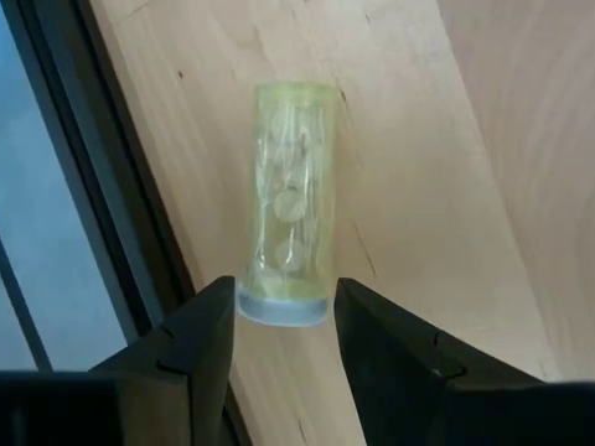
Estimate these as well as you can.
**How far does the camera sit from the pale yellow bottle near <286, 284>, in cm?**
approx. 11.3 centimetres

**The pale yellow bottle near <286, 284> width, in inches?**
approx. 0.9 inches

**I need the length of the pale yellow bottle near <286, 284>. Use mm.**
approx. 68 millimetres

